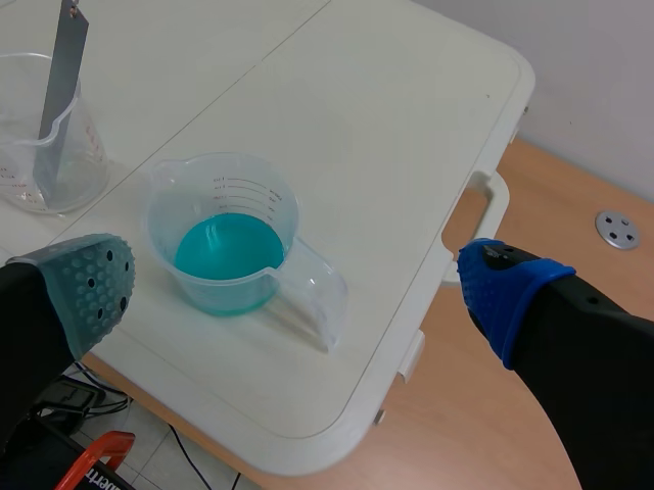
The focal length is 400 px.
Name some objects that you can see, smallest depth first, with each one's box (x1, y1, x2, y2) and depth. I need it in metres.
1. clear plastic measuring cup: [143, 153, 347, 350], 0.275 m
2. clear plastic beaker: [0, 53, 108, 213], 0.293 m
3. round metal desk grommet: [596, 211, 640, 250], 0.731 m

